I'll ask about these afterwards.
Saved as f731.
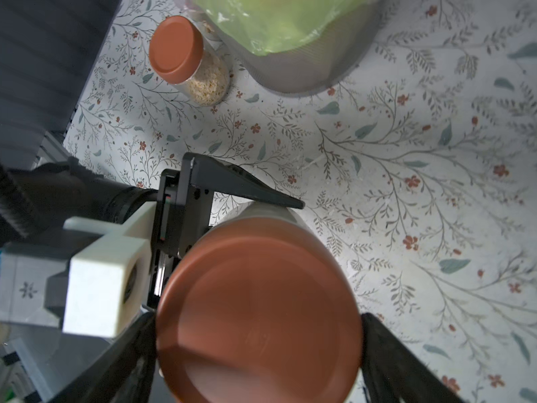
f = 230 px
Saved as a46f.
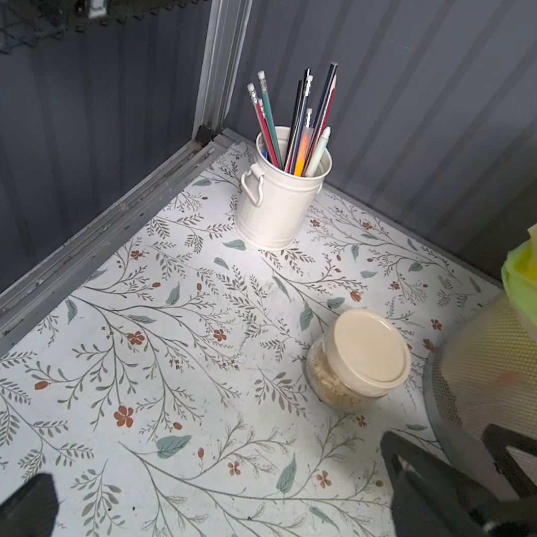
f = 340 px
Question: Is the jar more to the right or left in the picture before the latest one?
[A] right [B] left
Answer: B

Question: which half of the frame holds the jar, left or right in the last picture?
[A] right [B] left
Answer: A

